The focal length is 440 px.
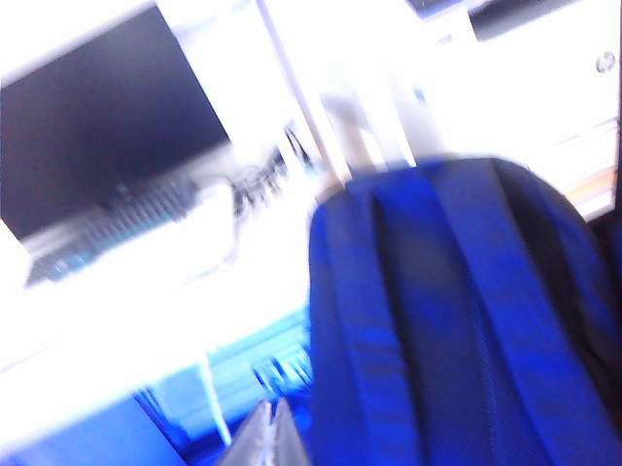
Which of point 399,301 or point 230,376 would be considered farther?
point 230,376

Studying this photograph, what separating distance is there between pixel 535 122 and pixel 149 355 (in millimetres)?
604

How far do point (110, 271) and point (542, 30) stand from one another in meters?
0.792

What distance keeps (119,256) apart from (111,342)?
0.782 ft

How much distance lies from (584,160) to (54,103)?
3.329ft

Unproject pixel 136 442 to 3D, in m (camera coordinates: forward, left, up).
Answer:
(1.229, 0.498, -0.583)

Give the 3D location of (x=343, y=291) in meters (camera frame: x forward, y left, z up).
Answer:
(0.493, -0.030, -0.067)

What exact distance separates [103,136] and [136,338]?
0.522 m

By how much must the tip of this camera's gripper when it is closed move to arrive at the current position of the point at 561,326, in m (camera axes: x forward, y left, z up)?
(0.288, -0.220, -0.045)

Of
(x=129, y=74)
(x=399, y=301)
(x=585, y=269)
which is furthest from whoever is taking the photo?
(x=129, y=74)

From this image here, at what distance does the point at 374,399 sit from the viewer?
0.466 metres

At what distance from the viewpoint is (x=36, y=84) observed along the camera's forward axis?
95.3 centimetres

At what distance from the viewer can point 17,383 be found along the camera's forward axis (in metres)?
0.717

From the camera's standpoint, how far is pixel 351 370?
1.595ft

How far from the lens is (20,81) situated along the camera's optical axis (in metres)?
0.950

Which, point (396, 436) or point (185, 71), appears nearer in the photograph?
point (396, 436)

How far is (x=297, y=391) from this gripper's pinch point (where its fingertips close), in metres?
1.427

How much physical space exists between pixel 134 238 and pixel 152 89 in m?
0.324

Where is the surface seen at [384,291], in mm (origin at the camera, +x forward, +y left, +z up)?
(473, -73, -64)

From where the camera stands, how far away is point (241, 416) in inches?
57.03

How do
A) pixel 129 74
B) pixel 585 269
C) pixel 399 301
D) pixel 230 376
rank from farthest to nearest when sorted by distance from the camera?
pixel 230 376
pixel 129 74
pixel 399 301
pixel 585 269

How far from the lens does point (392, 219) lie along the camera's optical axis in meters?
0.481

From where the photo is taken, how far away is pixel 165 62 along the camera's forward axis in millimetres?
944

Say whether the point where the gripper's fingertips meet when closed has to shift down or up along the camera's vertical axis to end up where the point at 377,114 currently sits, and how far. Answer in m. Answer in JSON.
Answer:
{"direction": "up", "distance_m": 0.180}

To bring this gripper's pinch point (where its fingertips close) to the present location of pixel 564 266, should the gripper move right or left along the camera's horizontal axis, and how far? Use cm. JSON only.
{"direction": "right", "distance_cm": 23.3}

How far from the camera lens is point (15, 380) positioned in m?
0.731

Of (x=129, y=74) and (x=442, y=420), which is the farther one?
(x=129, y=74)
